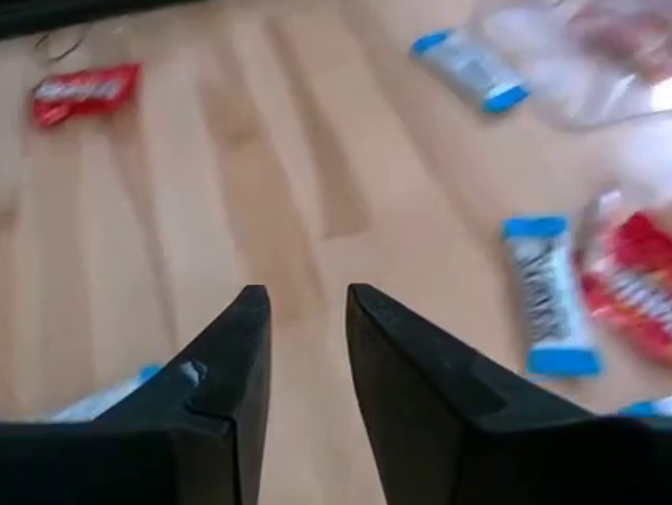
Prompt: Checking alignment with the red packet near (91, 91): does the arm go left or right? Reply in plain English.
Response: Relative to my fingers, the red packet near (91, 91) is on my left.

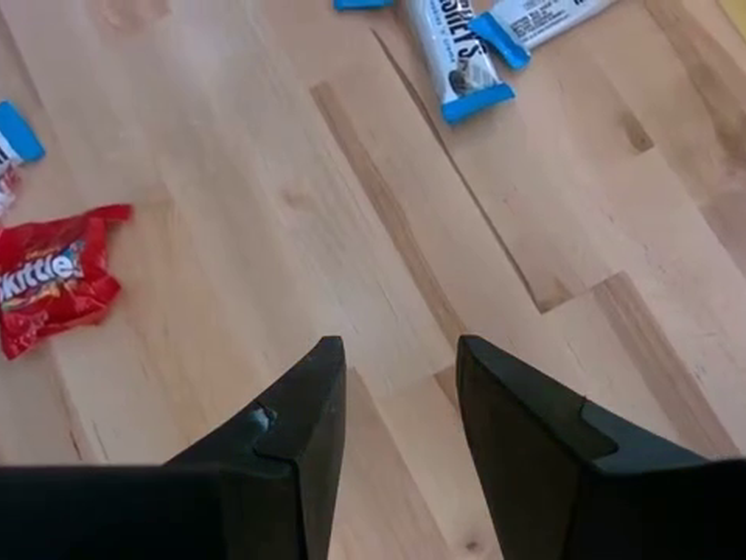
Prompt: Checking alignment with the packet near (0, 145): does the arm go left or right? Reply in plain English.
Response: Relative to my fingers, the packet near (0, 145) is on my left.

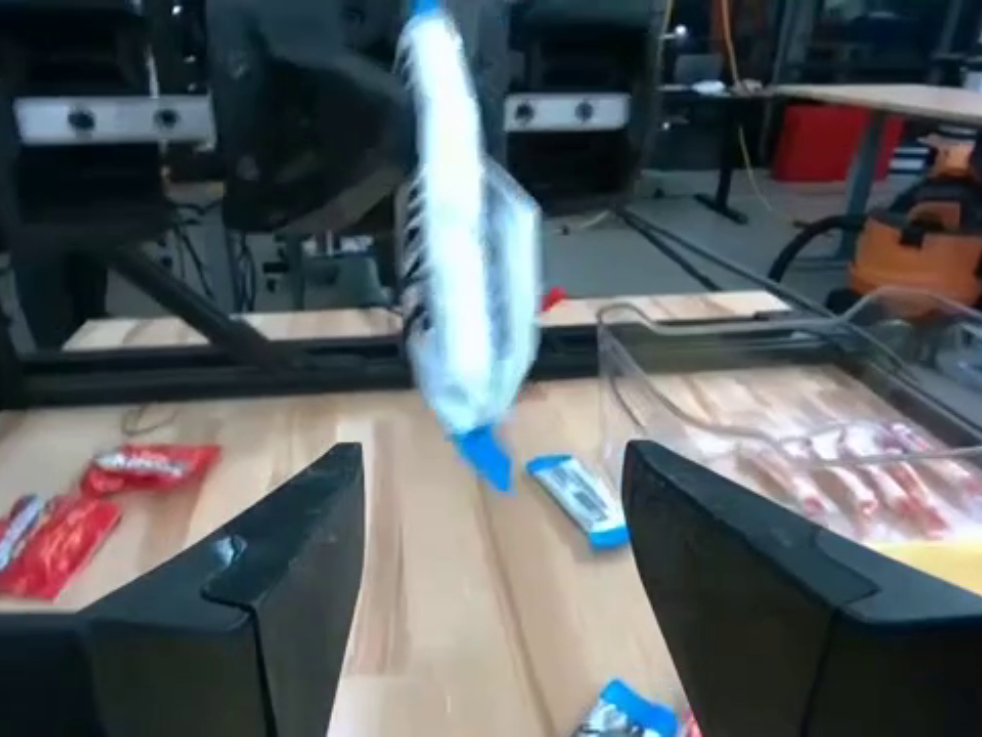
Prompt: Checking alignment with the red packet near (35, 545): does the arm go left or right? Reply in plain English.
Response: Relative to my fingers, the red packet near (35, 545) is on my left.

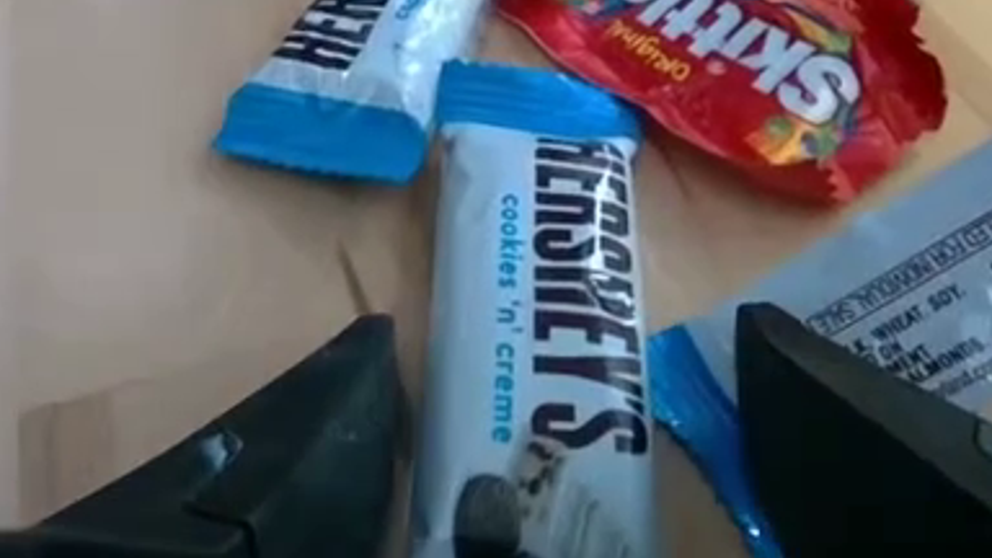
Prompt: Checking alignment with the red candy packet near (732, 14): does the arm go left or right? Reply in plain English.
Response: Relative to my fingers, the red candy packet near (732, 14) is on my right.

